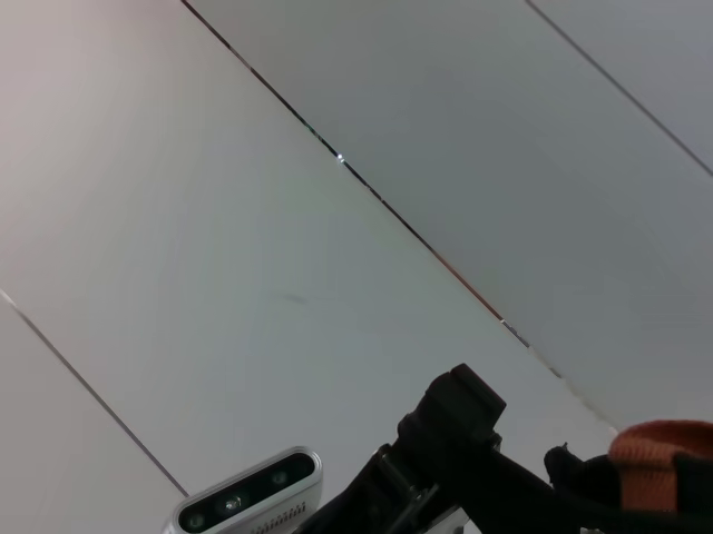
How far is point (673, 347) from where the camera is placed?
0.712 metres

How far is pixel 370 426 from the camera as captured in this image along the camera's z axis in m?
0.801

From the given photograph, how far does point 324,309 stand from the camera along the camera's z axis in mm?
826

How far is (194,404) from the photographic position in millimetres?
776

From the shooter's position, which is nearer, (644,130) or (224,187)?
(644,130)

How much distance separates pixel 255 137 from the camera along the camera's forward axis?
2.846 feet

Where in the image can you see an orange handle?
(663,445)

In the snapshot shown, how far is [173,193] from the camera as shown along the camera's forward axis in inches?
32.83

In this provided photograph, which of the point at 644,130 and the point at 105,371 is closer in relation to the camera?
the point at 644,130

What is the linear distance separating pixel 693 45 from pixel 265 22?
50.3cm

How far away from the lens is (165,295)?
801 millimetres

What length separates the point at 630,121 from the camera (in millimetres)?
590

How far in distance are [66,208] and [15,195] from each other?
0.060 metres

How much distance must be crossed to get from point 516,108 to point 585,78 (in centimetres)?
8.0

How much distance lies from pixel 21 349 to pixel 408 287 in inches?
17.81

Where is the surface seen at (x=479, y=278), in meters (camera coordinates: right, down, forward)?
(0.144, 0.013, 0.839)

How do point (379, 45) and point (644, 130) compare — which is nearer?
point (644, 130)

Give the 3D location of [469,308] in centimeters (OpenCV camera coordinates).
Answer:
(13.3, 5.1, 85.3)
